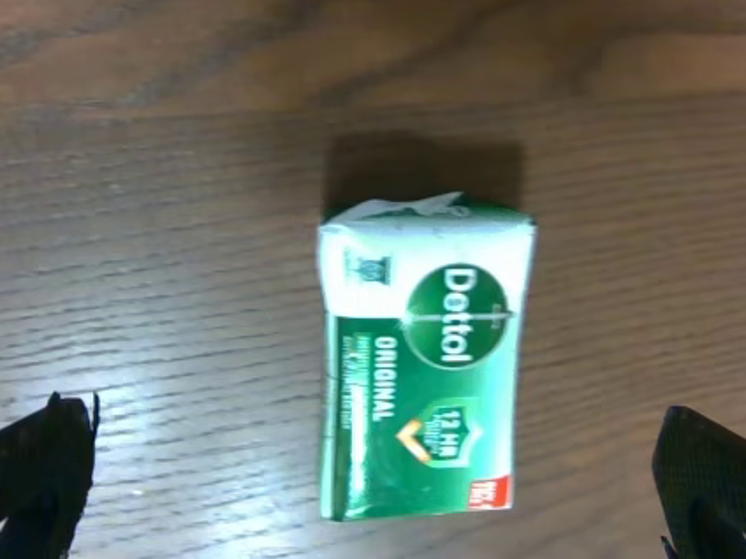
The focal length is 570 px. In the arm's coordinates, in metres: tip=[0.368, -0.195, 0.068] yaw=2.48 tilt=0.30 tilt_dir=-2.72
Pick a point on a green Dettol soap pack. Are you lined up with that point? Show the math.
Green Dettol soap pack: at (424, 261)
Where the gripper would land: (342, 345)
Error right in the picture ≈ 0.020 m
Error up in the picture ≈ 0.022 m
Picture right, in the arm's axes = (cos(yaw), sin(yaw)) = (cos(2.48), sin(2.48)) = (-0.789, 0.614)
Picture up, in the arm's axes = (-sin(yaw), cos(yaw)) = (-0.614, -0.789)
Move = error right * picture right + error up * picture up = 0.020 * (-0.789, 0.614) + 0.022 * (-0.614, -0.789) = (-0.029, -0.005) m
Target = tip + move = (0.368, -0.195) + (-0.029, -0.005) = (0.339, -0.200) m
Length of the move = sqrt((-0.029)^2 + (-0.005)^2) = 0.029 m
Lined up (within 0.02 m)? 0.029 >= 0.02, so no
